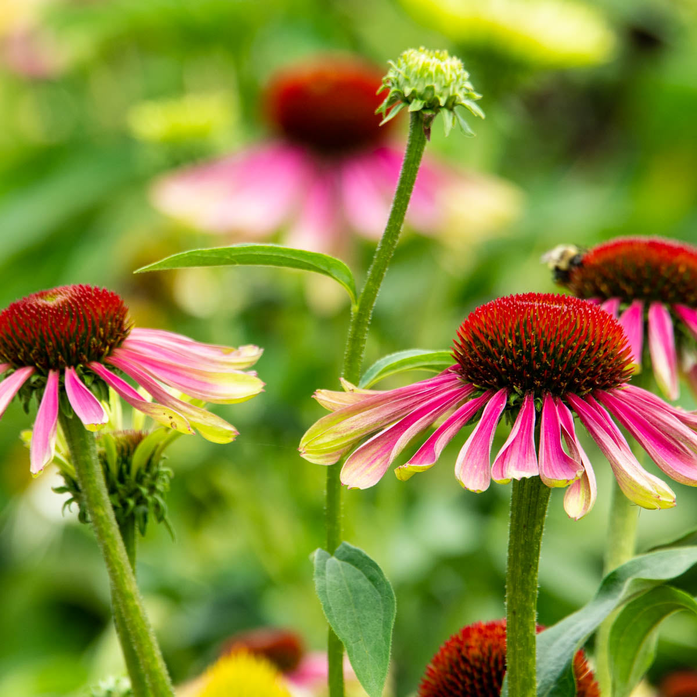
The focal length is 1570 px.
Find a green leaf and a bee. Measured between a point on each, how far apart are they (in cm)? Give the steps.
Green leaf: pixel (261, 260), depth ≈ 29.8 cm
Bee: pixel (562, 261), depth ≈ 39.9 cm
Gap across the image ≈ 7.1 cm
Depth gap = 39.9 - 29.8 = 10.1 cm
Total distance = sqrt(gap across the image^2 + depth gap^2) = sqrt(7.1^2 + 10.1^2) = 12.3 cm
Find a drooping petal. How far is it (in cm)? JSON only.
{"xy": [372, 417], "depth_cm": 30.1}
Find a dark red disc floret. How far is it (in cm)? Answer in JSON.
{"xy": [542, 345], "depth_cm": 30.2}
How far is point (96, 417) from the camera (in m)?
0.289
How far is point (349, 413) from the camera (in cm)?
30.0
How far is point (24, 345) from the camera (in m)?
0.310
